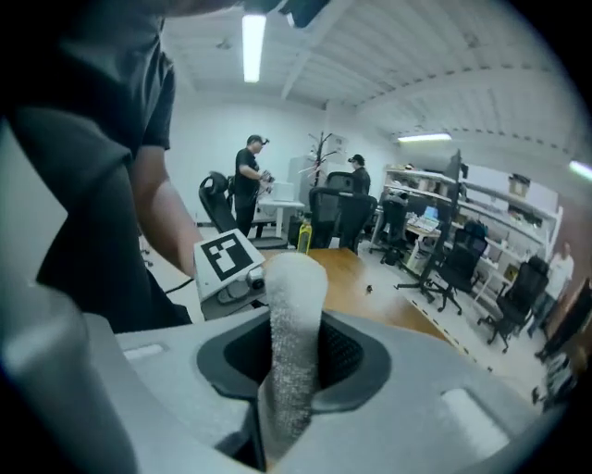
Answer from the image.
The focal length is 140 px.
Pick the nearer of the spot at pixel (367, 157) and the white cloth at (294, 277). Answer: That's the white cloth at (294, 277).
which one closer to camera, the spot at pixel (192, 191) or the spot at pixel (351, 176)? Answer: The spot at pixel (351, 176) is closer.
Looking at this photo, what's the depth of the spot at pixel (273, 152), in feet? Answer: Its depth is about 7.7 ft.
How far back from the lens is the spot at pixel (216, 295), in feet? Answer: That's 0.5 ft.
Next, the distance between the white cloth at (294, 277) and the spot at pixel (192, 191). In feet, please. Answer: The distance is about 9.7 ft.
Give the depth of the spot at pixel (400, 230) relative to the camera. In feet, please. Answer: Looks like 6.2 ft.
